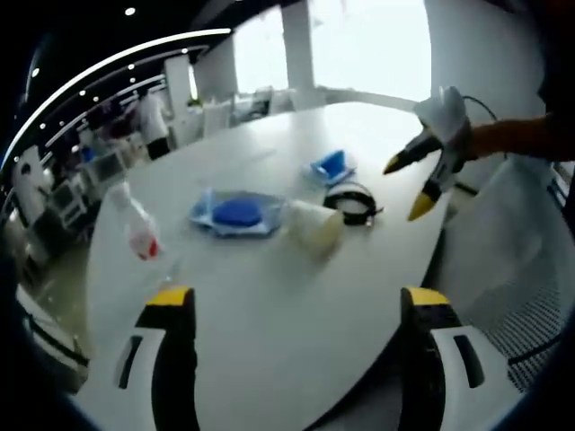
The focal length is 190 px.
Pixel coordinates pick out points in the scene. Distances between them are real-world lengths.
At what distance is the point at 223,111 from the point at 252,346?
1.852 meters

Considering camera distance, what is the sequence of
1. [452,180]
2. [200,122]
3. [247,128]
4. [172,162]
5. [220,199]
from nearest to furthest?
[452,180]
[220,199]
[172,162]
[247,128]
[200,122]

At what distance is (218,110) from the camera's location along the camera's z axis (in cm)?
146.7

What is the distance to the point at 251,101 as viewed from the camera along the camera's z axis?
110.39 inches

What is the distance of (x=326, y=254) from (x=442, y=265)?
0.207 m

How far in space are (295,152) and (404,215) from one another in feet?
1.406

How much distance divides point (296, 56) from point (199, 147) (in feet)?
8.787

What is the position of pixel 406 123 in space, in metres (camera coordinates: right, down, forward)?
(0.736, -0.586, 1.023)

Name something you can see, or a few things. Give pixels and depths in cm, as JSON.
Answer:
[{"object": "packet", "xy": [236, 213], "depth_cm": 36.9}, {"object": "bottle", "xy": [137, 226], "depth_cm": 19.3}]

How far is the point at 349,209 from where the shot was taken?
377mm

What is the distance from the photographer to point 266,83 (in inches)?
123.82

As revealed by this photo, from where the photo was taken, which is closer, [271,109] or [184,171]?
[184,171]

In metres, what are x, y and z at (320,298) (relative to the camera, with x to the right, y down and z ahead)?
(0.032, 0.116, 0.235)

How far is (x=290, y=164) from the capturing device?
560 mm

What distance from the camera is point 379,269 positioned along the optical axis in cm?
26.0

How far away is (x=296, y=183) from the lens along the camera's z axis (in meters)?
0.470

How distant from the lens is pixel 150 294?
23.3 cm

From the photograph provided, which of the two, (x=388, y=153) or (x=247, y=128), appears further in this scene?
(x=247, y=128)
